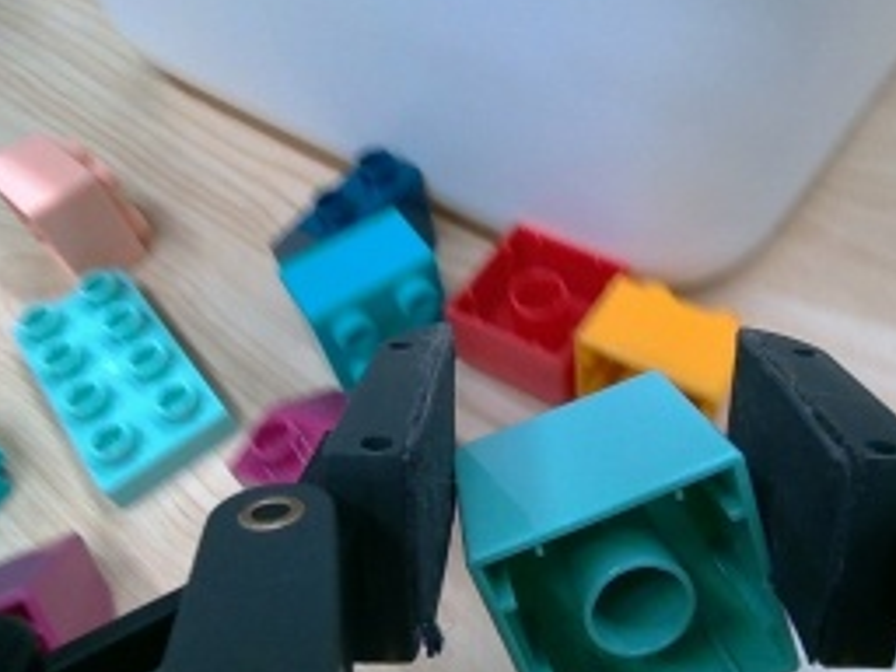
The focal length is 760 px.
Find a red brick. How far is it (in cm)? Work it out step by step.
Pixel: (533, 302)
Opposite edges: (497, 375), (560, 238)
Apparent size = sqrt((560 - 497)^2 + (375 - 238)^2) = 151 px
Physical size ≈ 3.6 cm
Depth = focal length * physical size / apparent size = 760 * 3.6 / 151 = 18.1 cm
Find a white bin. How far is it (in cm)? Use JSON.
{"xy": [526, 64], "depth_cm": 14.7}
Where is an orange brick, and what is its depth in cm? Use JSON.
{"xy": [649, 341], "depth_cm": 15.3}
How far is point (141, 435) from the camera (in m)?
0.175
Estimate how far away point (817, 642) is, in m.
0.080
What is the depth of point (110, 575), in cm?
16.6
